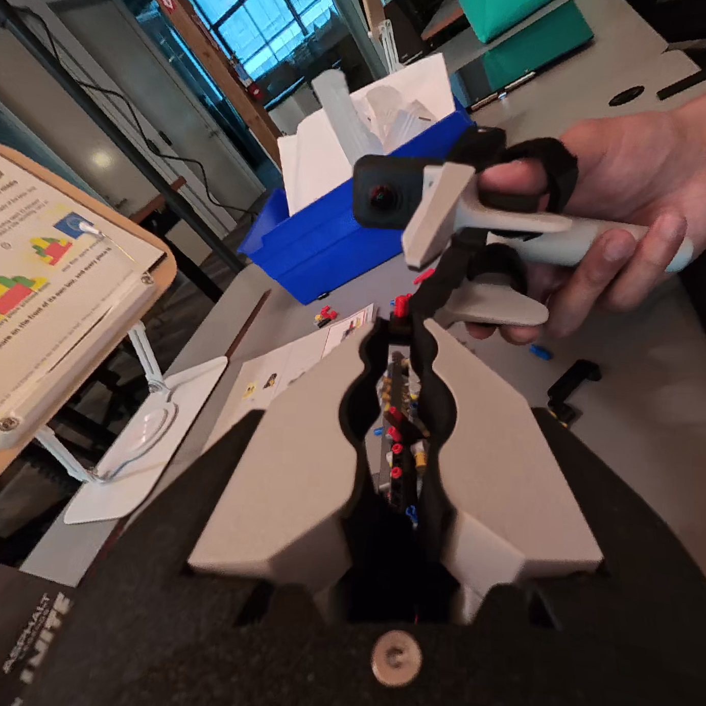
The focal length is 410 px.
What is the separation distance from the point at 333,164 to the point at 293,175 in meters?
0.068

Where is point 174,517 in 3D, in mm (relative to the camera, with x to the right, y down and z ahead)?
(-30, 29, 75)

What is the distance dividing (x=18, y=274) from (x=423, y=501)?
0.495 meters

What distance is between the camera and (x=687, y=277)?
214mm

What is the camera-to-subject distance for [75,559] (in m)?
0.442

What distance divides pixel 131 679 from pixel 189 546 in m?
0.018

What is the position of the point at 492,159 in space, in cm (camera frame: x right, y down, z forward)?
(6.5, -8.7, 18.4)

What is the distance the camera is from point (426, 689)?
1.76 inches

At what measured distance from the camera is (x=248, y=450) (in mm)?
87

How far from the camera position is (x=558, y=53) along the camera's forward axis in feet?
2.088

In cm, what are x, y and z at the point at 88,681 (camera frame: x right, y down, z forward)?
(-3.2, 4.1, 5.4)

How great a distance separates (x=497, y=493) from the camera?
0.072 metres

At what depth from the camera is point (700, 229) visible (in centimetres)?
19.0

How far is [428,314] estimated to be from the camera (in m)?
0.165

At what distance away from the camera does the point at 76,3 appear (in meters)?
4.557

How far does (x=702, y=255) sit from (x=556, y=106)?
0.422m
